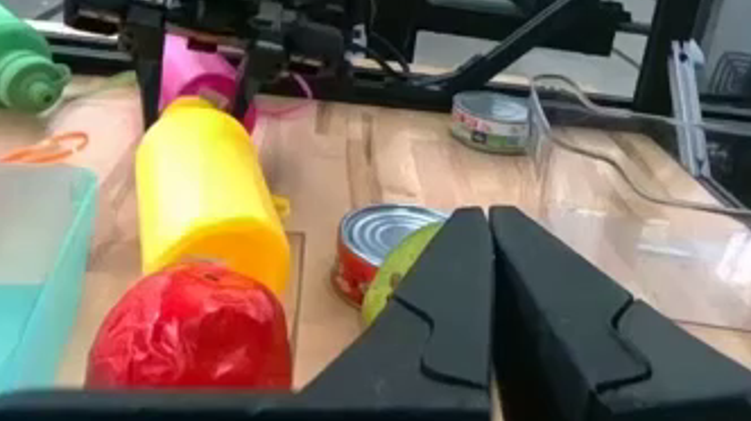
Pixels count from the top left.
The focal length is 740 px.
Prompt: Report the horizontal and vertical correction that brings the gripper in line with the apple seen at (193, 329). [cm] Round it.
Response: 10 left, 12 down

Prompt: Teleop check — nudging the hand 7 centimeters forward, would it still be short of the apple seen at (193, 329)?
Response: Yes

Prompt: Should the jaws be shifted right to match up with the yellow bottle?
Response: No

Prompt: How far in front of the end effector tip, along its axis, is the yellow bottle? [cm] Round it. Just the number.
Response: 23

